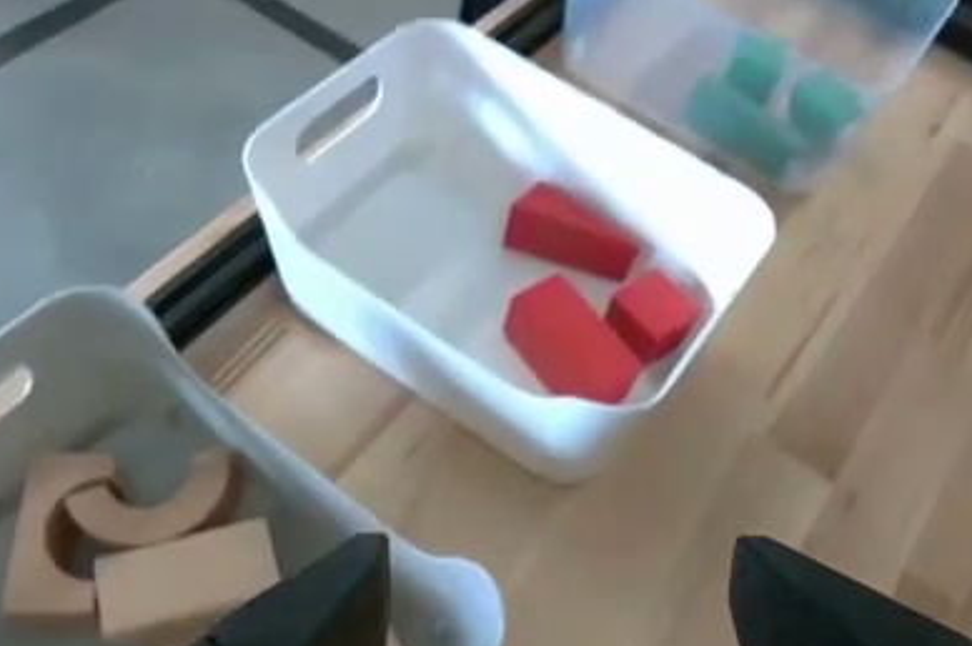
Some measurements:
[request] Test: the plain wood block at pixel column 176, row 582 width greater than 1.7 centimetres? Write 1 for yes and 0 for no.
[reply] 1
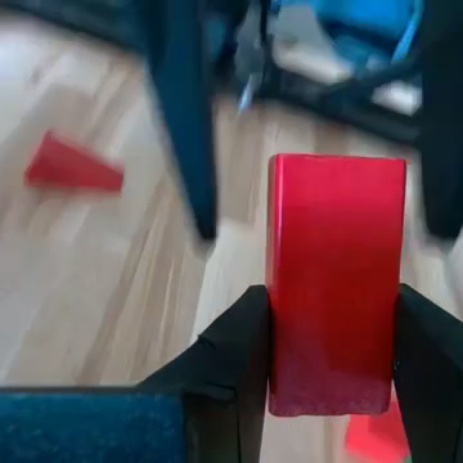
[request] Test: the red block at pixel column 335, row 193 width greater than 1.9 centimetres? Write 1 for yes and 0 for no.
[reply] 1
